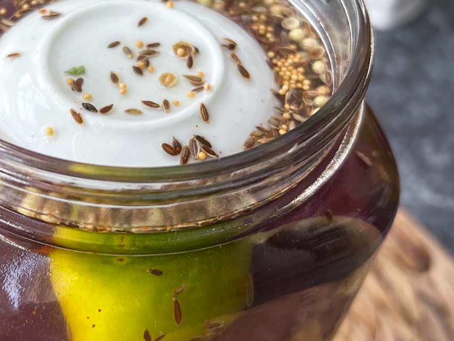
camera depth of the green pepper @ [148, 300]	29.8cm
